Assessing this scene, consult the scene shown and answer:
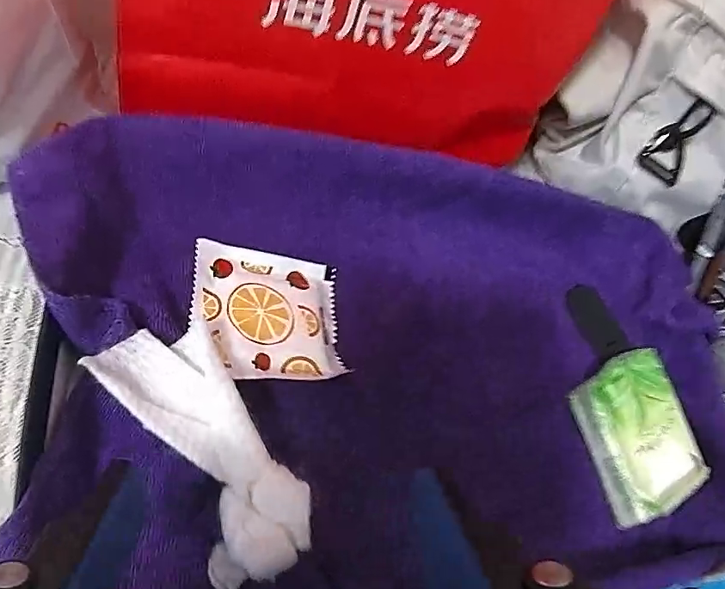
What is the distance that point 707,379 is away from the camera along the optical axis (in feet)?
0.839

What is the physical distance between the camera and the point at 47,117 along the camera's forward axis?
0.685 feet

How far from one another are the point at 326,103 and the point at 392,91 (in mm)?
33

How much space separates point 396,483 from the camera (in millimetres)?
193

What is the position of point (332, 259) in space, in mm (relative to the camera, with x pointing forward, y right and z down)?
(239, -13, -16)

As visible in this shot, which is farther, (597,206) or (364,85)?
(597,206)

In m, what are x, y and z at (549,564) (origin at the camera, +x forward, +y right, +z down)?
(0.076, 0.033, 0.043)

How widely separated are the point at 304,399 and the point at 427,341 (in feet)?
0.214

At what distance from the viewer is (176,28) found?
8.12 inches

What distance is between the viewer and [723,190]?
0.952ft

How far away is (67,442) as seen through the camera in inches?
5.70

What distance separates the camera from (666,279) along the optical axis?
283 millimetres

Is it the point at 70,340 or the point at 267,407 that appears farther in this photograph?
the point at 267,407

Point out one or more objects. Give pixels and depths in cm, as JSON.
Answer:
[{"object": "knotted white tissue", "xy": [259, 534], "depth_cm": 14.9}, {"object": "purple towel", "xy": [461, 289], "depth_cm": 25.8}]

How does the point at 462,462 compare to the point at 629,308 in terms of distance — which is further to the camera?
the point at 629,308

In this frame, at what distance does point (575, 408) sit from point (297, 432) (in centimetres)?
13.9

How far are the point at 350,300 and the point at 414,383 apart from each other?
46 mm

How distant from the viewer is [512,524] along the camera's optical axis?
200 mm
